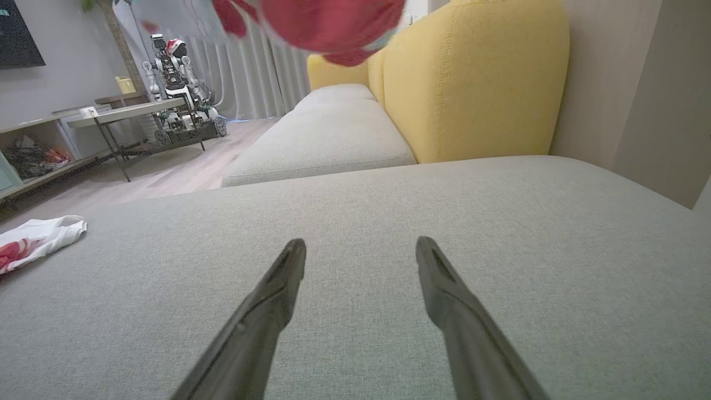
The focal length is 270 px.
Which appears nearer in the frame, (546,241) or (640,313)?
(640,313)

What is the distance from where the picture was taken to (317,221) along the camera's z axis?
0.367 m

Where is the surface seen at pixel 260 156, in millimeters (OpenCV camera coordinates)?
(-268, -118, 777)

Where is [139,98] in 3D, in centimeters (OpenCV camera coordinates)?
(-198.8, -92.5, 248.4)

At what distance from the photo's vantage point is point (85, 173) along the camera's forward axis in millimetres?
2210

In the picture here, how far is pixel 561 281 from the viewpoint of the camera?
0.245m

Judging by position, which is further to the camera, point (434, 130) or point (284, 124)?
point (284, 124)

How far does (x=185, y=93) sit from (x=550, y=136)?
2.831m

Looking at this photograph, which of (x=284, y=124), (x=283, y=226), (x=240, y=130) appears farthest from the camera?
(x=240, y=130)

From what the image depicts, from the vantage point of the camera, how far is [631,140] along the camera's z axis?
46.4 cm

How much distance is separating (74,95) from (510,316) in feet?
10.945

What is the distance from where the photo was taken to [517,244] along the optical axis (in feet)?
0.958

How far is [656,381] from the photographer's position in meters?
0.169

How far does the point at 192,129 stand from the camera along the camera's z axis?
100.59 inches

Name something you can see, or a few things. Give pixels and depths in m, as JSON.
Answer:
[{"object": "yellow backrest", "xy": [472, 83], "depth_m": 0.569}]

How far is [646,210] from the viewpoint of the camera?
1.056 ft

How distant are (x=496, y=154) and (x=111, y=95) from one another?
3.399 meters

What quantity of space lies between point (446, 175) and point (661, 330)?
30.9 cm
